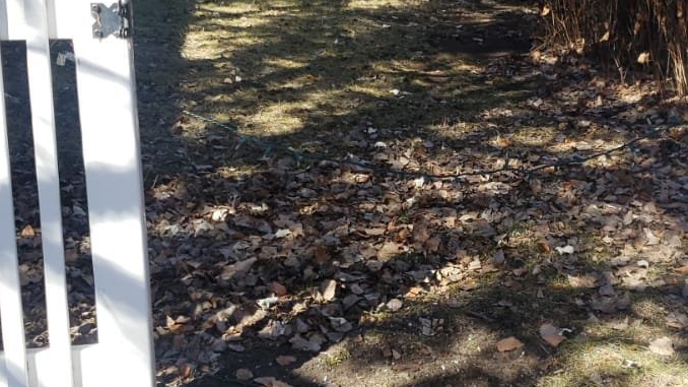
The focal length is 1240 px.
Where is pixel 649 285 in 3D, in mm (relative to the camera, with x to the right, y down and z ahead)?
(1231, 372, 4888)

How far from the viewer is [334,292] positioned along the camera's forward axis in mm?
4876

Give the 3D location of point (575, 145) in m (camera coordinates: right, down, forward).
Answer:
(1.38, -0.28, 7.27)

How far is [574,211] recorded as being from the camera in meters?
5.90

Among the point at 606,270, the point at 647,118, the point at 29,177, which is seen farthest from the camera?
the point at 647,118

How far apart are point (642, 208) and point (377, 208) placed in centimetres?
130

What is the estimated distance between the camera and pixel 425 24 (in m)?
11.2

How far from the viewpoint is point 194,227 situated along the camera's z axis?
5791 millimetres

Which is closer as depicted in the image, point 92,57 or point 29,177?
point 92,57

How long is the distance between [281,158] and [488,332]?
2.76 m

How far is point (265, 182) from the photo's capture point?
21.4 feet

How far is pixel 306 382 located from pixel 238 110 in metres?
4.00

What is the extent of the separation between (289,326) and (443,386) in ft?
2.49

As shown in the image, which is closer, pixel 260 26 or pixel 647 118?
pixel 647 118

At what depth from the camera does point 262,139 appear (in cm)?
731

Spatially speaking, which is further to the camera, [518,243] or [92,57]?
[518,243]

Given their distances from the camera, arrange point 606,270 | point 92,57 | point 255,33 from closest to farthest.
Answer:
1. point 92,57
2. point 606,270
3. point 255,33

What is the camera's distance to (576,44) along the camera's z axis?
31.5 ft

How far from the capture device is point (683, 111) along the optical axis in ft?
25.7

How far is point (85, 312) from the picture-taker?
4.72 metres

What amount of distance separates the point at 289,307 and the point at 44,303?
955 millimetres

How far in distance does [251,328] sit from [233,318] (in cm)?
12

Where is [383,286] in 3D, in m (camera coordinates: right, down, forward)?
(0.16, 0.37, 4.95)
